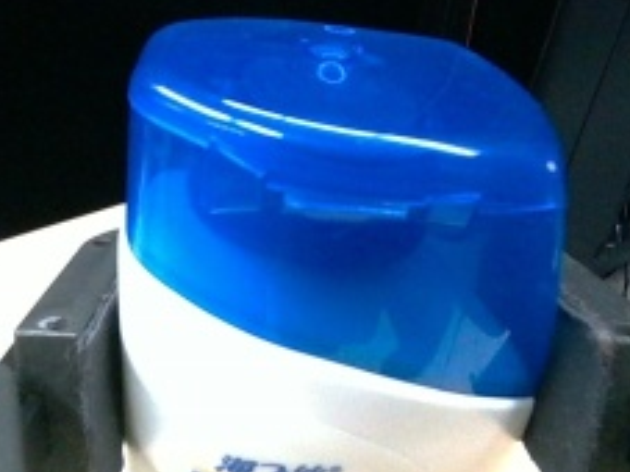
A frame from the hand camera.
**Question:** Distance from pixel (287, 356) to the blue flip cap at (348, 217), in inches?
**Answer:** ~0.7 inches

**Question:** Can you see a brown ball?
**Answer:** no

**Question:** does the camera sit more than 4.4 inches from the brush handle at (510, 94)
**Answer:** can't see any brush handle

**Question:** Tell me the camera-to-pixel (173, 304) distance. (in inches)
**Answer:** ~2.7 inches

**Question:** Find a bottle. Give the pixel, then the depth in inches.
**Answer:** (320, 378), 2.6 inches

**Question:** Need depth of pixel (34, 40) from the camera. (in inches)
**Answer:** ~30.1 inches

